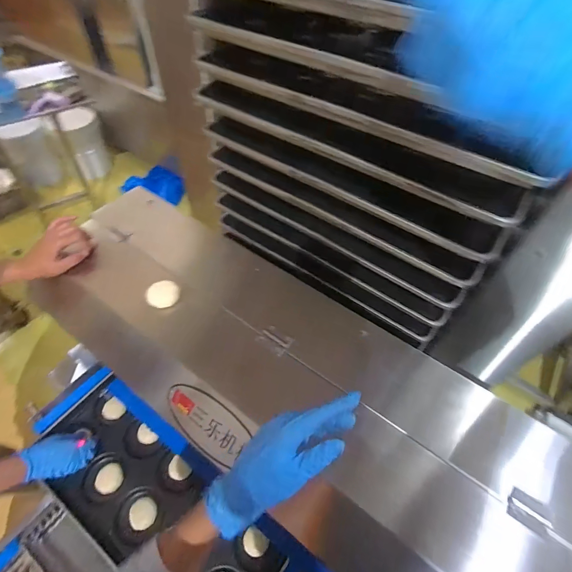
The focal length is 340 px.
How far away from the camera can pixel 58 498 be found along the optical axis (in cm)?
76.0

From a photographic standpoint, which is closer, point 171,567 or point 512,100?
point 512,100

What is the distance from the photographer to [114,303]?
0.830m

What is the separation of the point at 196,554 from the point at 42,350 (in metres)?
1.594

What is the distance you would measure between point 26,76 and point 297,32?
1683 mm

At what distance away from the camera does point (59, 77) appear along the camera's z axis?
1791 millimetres

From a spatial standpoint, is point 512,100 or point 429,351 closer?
point 512,100

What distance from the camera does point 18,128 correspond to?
2.226 m

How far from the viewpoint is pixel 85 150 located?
226.8 centimetres

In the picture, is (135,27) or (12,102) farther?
(135,27)

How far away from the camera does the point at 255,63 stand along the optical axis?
2.119 ft

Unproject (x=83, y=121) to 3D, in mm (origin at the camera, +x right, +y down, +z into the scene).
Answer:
(-1268, -1030, 2156)

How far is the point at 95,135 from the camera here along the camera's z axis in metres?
2.324

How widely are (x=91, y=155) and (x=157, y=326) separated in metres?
1.976

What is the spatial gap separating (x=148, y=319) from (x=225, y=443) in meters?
0.469

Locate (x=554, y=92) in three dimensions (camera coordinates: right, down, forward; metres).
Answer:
(0.152, -0.110, 0.195)

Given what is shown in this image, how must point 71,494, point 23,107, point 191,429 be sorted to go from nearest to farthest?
point 191,429
point 71,494
point 23,107

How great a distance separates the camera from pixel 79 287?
0.768 meters

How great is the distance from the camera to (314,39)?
649 mm

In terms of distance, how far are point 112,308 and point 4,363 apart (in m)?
1.392

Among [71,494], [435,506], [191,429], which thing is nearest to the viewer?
[191,429]

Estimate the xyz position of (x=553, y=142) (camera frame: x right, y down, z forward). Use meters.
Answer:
(0.158, -0.085, 0.204)

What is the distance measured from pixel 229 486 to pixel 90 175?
2.580 m
